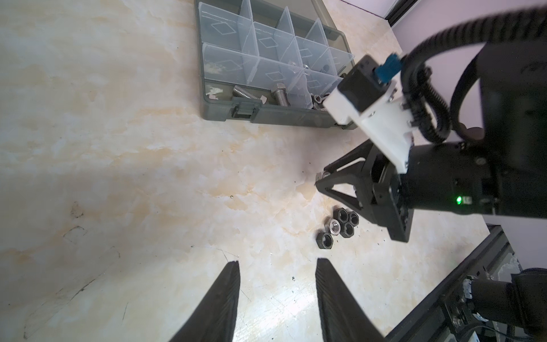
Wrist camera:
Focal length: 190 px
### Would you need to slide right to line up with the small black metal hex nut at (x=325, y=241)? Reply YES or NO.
YES

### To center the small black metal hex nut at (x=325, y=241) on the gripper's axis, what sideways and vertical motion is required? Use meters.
right by 0.074 meters / down by 0.131 meters

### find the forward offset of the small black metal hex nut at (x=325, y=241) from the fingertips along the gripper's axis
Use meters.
0.138 meters

